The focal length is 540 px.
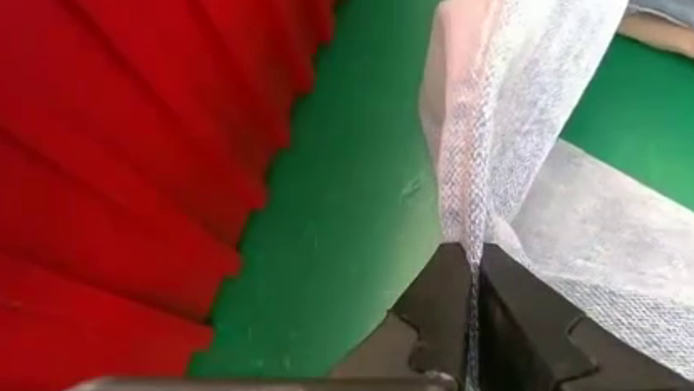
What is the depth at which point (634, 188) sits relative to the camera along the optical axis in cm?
22.2

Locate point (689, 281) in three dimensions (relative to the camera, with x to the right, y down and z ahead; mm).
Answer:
(135, 34, 201)

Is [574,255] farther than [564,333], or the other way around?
[574,255]

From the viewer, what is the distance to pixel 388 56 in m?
0.279

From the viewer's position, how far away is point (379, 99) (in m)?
0.270

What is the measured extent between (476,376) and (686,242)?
16.4 cm

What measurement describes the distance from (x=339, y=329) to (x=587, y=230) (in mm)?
111

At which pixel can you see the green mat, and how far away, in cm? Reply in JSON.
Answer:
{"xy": [366, 185], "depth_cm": 25.4}

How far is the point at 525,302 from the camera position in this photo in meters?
0.076

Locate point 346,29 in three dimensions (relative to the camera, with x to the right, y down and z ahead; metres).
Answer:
(0.000, -0.090, 0.291)

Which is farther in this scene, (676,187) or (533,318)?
(676,187)

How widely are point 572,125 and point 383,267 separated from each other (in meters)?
0.110

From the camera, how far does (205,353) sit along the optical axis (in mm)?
238

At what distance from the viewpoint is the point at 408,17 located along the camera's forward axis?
0.286m

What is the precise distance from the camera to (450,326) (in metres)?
0.070

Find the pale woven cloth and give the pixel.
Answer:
(468, 208)

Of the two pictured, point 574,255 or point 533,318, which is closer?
point 533,318

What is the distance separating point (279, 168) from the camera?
0.265m

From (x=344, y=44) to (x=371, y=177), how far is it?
80 mm
